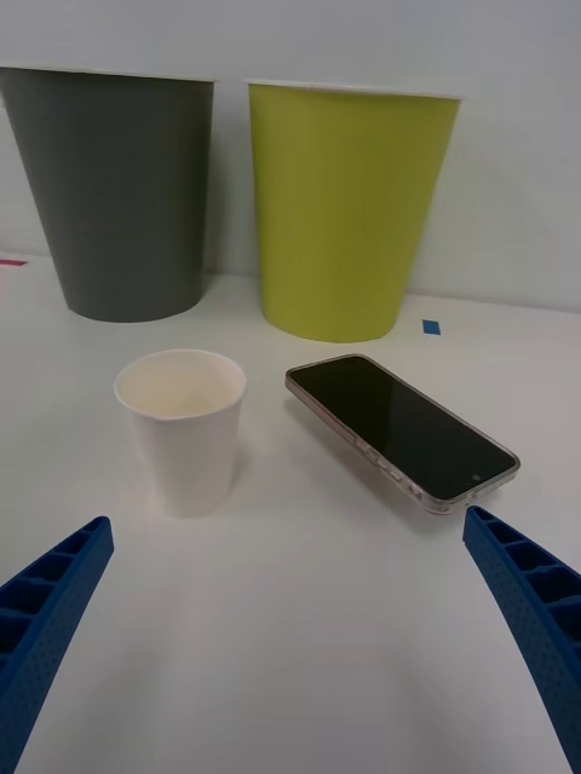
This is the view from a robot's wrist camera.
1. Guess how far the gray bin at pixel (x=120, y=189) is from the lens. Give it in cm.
roughly 43.3 centimetres
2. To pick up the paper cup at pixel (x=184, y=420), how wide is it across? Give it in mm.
roughly 60 millimetres
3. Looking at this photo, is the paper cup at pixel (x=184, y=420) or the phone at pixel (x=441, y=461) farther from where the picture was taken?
the phone
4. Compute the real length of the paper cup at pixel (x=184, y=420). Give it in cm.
roughly 9.7 centimetres
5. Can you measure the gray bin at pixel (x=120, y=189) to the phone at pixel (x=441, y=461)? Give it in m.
roughly 0.365 metres
